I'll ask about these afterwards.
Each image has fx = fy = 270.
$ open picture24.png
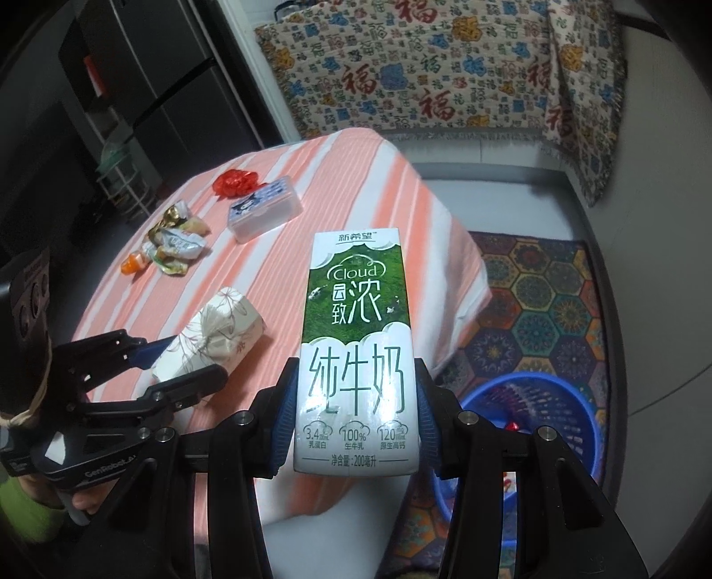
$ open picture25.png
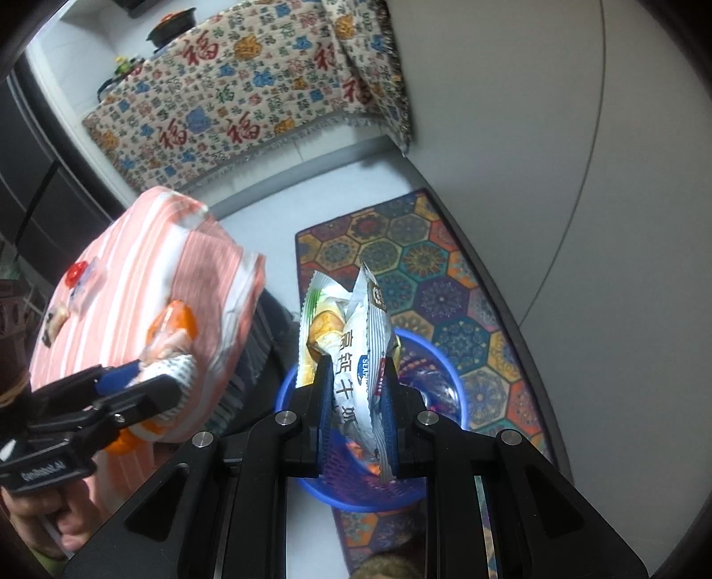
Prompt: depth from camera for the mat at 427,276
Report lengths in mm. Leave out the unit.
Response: 690

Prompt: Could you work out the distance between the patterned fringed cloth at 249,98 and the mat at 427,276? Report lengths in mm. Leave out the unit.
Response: 813

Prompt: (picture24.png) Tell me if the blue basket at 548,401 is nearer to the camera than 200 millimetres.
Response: No.

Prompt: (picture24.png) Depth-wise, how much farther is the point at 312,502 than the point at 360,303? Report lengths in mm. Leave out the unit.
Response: 30

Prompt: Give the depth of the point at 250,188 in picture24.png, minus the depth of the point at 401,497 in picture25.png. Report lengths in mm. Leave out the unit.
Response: 105

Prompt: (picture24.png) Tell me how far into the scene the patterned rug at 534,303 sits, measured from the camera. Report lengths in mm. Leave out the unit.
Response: 622

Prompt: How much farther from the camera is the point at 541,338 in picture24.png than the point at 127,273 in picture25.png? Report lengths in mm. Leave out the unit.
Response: 309

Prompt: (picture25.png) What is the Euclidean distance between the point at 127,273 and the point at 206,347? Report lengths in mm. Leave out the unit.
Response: 145

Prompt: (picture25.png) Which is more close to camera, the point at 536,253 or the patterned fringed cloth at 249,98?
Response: point at 536,253

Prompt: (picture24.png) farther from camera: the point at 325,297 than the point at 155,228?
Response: No.

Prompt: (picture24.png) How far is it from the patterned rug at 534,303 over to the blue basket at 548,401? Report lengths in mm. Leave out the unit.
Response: 365

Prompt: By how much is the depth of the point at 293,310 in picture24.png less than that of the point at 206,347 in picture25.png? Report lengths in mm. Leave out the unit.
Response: 52

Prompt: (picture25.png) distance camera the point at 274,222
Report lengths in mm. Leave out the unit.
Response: 997

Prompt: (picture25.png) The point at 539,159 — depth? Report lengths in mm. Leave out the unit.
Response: 237

